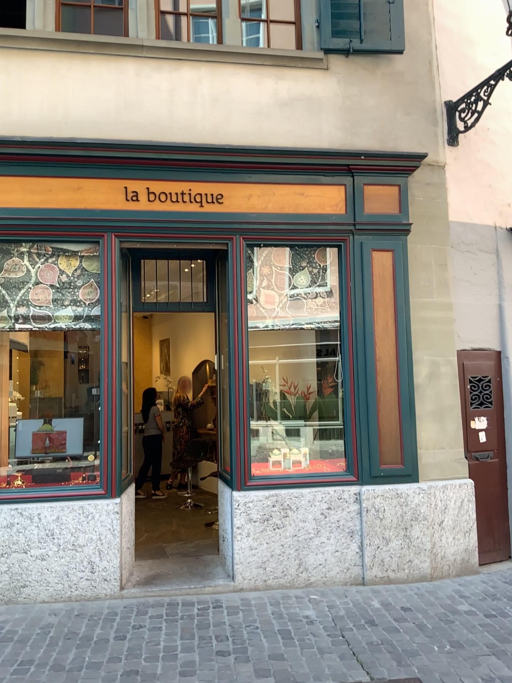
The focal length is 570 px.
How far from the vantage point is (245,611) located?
4070mm

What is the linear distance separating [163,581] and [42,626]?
39.2 inches

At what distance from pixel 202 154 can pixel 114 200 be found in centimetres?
81

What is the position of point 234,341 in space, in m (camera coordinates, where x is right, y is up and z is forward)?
(-0.19, -0.02, 4.71)

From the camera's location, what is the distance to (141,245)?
4688mm

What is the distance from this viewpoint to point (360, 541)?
4.64 metres

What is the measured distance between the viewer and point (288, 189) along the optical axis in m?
4.83

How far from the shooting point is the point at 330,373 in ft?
16.4

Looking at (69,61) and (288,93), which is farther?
(288,93)

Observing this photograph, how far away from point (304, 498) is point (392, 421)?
979 mm

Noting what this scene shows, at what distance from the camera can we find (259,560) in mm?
4562

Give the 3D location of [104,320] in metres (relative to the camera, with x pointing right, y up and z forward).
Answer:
(-1.21, 0.15, 4.52)

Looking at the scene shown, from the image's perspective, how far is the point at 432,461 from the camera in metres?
4.87

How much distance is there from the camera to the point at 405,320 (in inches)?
192

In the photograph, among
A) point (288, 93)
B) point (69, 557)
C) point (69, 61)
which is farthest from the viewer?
point (288, 93)

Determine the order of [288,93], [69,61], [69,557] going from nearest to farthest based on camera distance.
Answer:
1. [69,557]
2. [69,61]
3. [288,93]

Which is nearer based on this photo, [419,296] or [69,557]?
[69,557]

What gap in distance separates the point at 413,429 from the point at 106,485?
2562 millimetres

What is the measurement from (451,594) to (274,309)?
8.67 feet

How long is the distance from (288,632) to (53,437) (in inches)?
95.0

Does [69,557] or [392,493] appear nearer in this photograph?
[69,557]

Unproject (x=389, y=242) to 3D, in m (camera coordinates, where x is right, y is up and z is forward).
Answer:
(1.14, 0.83, 4.92)

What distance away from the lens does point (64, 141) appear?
4516mm
